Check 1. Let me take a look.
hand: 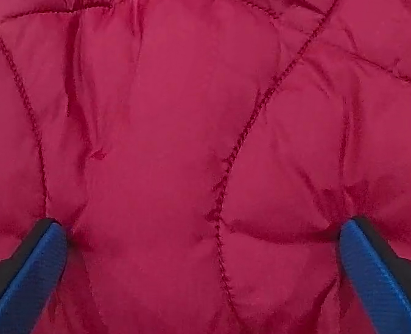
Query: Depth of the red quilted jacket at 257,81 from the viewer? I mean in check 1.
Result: The depth is 5.6 inches.
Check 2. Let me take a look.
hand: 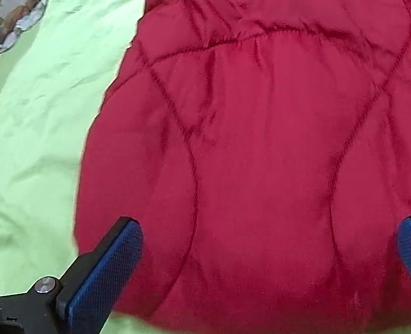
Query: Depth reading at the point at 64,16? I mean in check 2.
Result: I'd say 17.6 inches.
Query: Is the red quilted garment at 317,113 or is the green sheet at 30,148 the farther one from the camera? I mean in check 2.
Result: The green sheet is more distant.
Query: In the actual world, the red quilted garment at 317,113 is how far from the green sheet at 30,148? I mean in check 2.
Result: It's about 13.4 inches.
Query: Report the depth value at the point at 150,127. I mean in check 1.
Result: Roughly 5.4 inches from the viewpoint.
